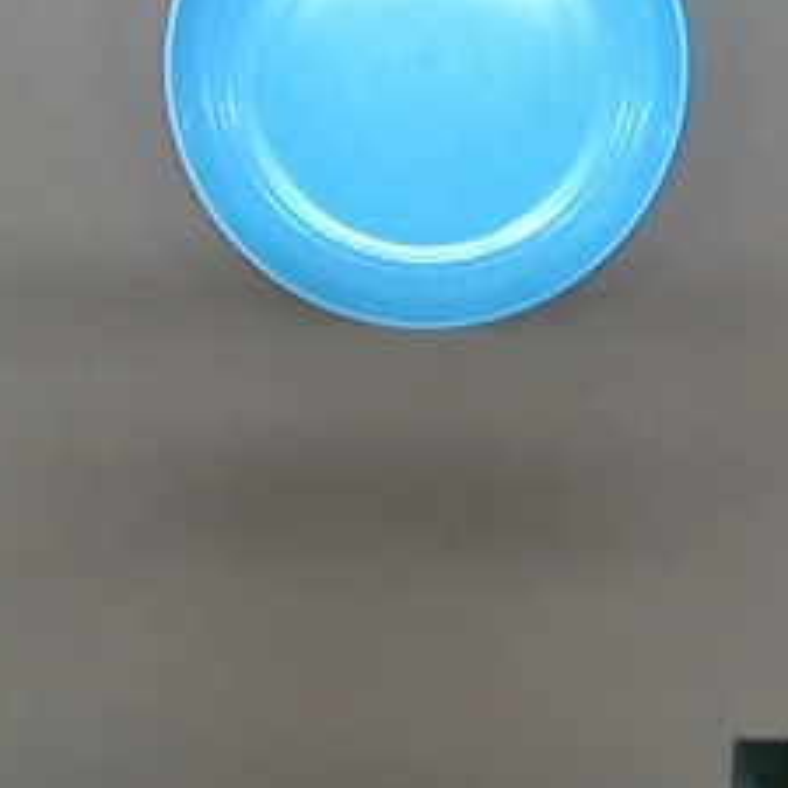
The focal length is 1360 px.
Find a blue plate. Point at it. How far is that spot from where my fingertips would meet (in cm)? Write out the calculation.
Where the fingertips would meet: pixel (335, 770), depth ≈ 16.4 cm
Blue plate: pixel (429, 71), depth ≈ 52.9 cm
Ahead = object depth − fingertip depth = 52.9 − 16.4 = 36.5 cm
Right of the fingertips ≈ 1.4 cm
Down from the fingertips ≈ -13.4 cm
Straight-line distance = √(ahead² + right² + down²) = √(36.5² + 1.4² + (-13.4)²) = 38.9 cm
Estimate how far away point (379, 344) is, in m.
0.556
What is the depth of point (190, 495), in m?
0.568
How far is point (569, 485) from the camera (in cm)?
56.7
